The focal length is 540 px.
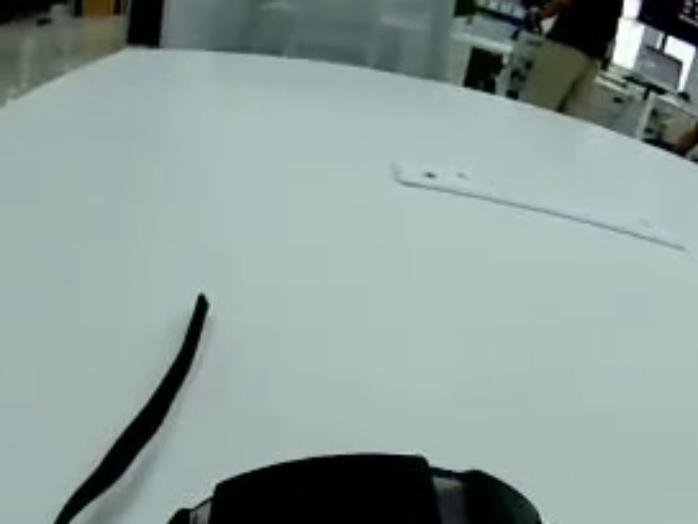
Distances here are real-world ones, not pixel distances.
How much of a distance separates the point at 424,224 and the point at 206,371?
20.2 cm

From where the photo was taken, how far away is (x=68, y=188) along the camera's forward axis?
344 mm

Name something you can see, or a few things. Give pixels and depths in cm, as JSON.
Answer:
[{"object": "white power strip", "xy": [537, 206], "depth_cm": 44.9}, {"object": "black strap", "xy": [124, 443], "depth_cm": 16.5}]

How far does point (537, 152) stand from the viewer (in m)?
0.619

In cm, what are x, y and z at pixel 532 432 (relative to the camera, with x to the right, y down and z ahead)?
(7.7, 7.0, 20.9)

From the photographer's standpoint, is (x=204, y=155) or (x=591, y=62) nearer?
(x=204, y=155)

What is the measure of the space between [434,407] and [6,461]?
0.553 ft

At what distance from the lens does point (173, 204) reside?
33.8 centimetres

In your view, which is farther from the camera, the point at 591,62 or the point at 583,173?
the point at 591,62

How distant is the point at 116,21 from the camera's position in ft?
16.379

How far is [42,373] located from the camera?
195 mm

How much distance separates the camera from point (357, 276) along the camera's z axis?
0.295m

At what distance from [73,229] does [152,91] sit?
1.183 feet

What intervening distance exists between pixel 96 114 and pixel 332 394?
0.437 metres

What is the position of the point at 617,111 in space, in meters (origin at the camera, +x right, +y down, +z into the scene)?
(1.778, -1.091, 3.296)

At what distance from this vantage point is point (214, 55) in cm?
84.5

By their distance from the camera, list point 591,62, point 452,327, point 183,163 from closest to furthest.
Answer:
point 452,327 < point 183,163 < point 591,62

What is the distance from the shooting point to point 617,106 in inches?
129.25
